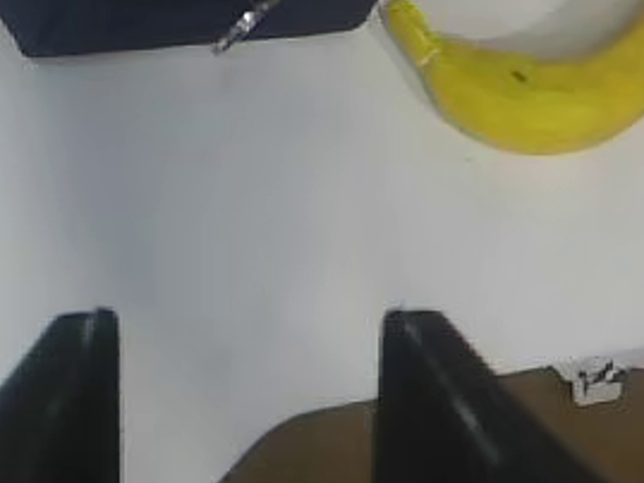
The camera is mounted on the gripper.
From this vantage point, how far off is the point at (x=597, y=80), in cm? Around 45.9 centimetres
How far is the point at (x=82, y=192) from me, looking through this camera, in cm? Around 40.7 centimetres
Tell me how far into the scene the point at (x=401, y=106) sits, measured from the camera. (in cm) Around 46.4 centimetres
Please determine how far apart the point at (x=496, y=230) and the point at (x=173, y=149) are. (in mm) Around 132 millimetres
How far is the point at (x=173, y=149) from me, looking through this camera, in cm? Around 42.3 centimetres
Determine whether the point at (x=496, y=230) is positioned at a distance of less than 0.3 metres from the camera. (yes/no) No
